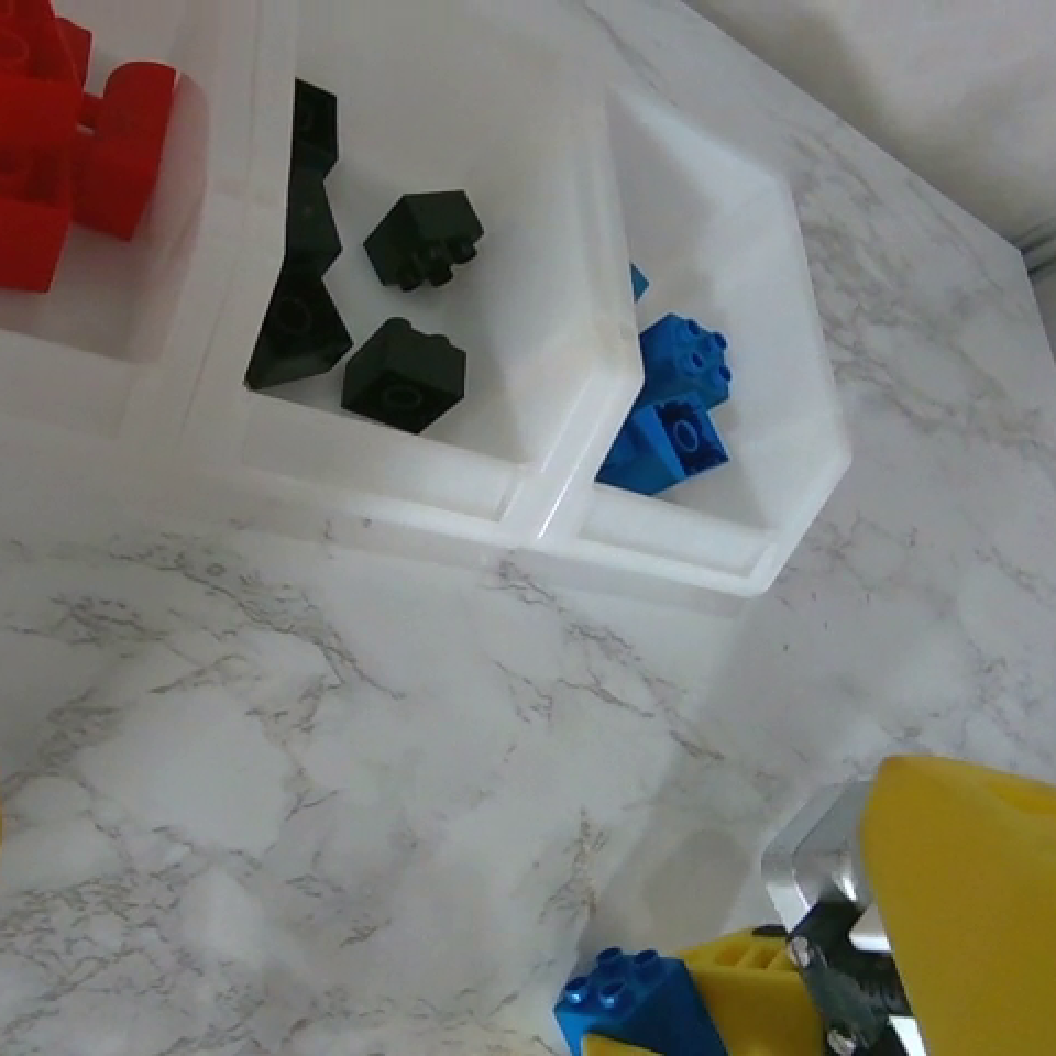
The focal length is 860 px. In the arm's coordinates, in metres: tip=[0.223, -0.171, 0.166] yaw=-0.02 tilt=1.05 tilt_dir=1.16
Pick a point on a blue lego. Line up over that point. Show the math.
Blue lego: at (636, 999)
Where the gripper would land: (88, 847)
Error right in the image: about 0.155 m
Error up in the image: about -0.037 m
Image right, in the arm's axes = (cos(yaw), sin(yaw)) = (cos(-0.02), sin(-0.02)) = (1.000, -0.020)
Image up, in the arm's axes = (-sin(yaw), cos(yaw)) = (0.020, 1.000)
Move = error right * image right + error up * image up = 0.155 * (1.000, -0.020) + (-0.037) * (0.020, 1.000) = (0.154, -0.040) m
Target = tip + move = (0.223, -0.171) + (0.154, -0.040) = (0.377, -0.211) m
Length of the move = sqrt(0.154^2 + (-0.040)^2) = 0.159 m
Lined up before the move (within 0.02 m)? 0.159 >= 0.02, so no
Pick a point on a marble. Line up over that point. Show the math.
Marble: at (335, 797)
Where the gripper would land: (88, 847)
Error right in the image: about 0.069 m
Error up in the image: about 0.017 m
Image right, in the arm's axes = (cos(yaw), sin(yaw)) = (cos(-0.02), sin(-0.02)) = (1.000, -0.020)
Image up, in the arm's axes = (-sin(yaw), cos(yaw)) = (0.020, 1.000)
Move = error right * image right + error up * image up = 0.069 * (1.000, -0.020) + 0.017 * (0.020, 1.000) = (0.069, 0.016) m
Target = tip + move = (0.223, -0.171) + (0.069, 0.016) = (0.292, -0.155) m
Length of the move = sqrt(0.069^2 + 0.016^2) = 0.071 m
Lined up before the move (within 0.02 m)? 0.071 >= 0.02, so no
